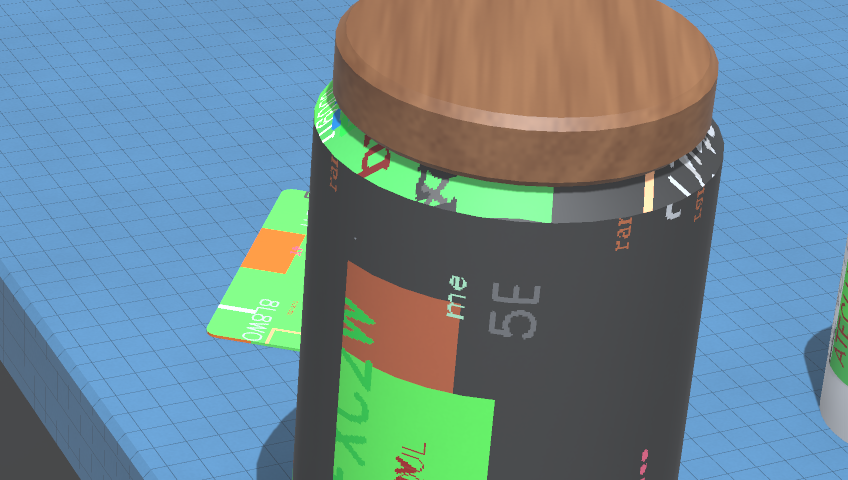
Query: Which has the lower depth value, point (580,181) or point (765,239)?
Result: point (580,181)
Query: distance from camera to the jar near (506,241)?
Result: 51.9 cm
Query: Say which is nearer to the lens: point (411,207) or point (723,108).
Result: point (411,207)
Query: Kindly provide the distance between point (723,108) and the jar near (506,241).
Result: 32.9 cm
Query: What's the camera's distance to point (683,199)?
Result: 53.1 cm
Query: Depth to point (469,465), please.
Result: 54.4 cm
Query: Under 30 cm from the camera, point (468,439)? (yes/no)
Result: no
